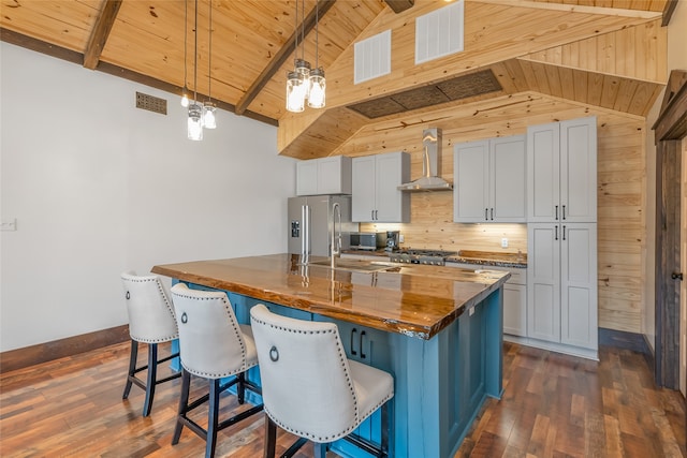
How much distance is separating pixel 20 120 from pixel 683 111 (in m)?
5.23

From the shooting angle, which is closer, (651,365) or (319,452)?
(319,452)

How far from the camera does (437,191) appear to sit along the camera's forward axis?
15.4ft

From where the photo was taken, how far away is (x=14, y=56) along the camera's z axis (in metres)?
3.00

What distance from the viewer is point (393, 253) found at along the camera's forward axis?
4.39 metres

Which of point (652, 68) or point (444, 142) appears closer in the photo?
point (652, 68)

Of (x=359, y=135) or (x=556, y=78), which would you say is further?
(x=359, y=135)

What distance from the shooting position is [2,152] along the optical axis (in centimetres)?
295

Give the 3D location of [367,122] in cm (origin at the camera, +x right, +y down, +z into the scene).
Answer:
(39, -171, 529)

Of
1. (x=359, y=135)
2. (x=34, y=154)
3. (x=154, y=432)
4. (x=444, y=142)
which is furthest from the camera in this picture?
(x=359, y=135)

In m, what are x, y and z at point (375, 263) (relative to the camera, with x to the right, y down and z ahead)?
(0.28, 0.30, 2.88)

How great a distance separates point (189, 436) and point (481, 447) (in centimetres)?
176

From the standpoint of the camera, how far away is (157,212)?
13.0 ft

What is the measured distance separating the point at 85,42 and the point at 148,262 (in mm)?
2349

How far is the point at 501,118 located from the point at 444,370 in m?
3.68

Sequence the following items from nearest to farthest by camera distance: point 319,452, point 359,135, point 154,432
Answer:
1. point 319,452
2. point 154,432
3. point 359,135

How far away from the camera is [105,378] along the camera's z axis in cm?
281

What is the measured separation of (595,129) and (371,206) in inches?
109

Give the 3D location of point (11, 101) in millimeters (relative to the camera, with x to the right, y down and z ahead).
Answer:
(-3023, -1162, 2996)

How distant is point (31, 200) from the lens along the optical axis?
3.10m

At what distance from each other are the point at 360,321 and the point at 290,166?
15.3ft

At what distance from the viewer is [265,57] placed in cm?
411

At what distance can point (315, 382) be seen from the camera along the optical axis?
4.02ft
